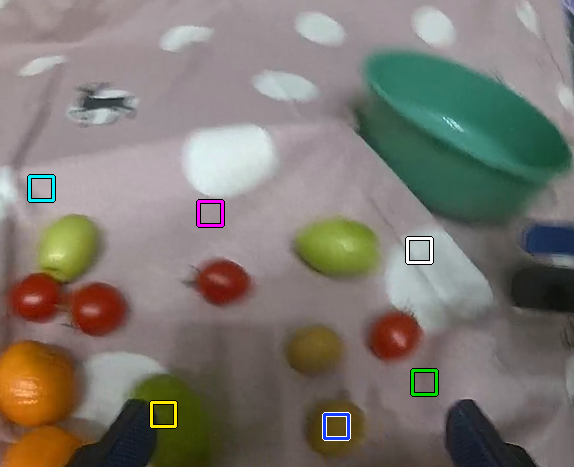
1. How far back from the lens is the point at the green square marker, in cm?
20.2 cm
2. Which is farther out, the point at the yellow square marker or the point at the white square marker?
The point at the white square marker
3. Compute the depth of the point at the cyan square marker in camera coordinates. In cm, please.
25.1 cm
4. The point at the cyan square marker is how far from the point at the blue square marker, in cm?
24.8 cm
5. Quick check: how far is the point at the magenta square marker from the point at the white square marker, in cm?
14.0 cm
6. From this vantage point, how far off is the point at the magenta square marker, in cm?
27.2 cm
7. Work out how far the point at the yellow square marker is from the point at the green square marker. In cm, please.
13.8 cm
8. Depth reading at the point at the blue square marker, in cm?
16.7 cm
